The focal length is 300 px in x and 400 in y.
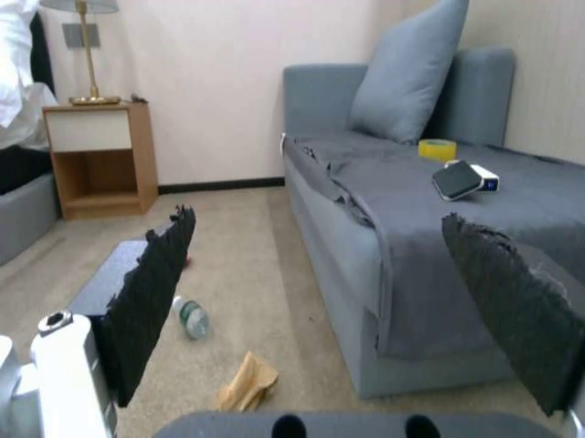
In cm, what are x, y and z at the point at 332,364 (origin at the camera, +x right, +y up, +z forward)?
(9.8, -27.0, 74.5)

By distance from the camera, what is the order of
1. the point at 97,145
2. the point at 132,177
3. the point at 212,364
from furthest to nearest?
the point at 132,177 > the point at 97,145 > the point at 212,364

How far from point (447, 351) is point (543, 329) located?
55.8 cm

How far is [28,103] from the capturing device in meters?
1.285

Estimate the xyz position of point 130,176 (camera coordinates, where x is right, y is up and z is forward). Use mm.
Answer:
(-986, 205, 1790)

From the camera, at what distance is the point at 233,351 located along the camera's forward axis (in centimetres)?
77.9

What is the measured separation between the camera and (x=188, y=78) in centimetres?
181.5

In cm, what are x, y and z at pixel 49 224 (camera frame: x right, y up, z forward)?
(-119.8, -1.1, 144.6)

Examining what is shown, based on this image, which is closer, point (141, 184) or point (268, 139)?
point (141, 184)

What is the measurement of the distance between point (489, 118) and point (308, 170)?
0.737 m

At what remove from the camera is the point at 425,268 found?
1.678 feet

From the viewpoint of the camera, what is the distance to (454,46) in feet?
3.831

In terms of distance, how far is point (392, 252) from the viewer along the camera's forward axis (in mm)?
502

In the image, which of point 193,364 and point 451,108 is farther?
point 451,108

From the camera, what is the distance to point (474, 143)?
1.156 meters

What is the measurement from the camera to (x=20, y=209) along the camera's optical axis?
1.262 m

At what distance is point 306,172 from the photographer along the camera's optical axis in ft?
3.326

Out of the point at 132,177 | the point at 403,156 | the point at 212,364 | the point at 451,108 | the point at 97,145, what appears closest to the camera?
the point at 212,364

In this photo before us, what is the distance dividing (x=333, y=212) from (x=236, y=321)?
405 millimetres

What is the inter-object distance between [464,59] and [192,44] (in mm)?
1456

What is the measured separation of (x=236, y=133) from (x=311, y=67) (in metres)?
0.567

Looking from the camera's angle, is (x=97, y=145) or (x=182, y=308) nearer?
(x=182, y=308)

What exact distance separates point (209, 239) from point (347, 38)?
1298 mm
